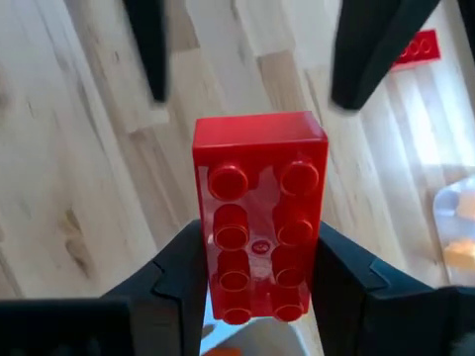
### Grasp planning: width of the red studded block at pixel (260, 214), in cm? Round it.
Around 3 cm across.

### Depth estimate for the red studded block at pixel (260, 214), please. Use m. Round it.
Close to 0.08 m.

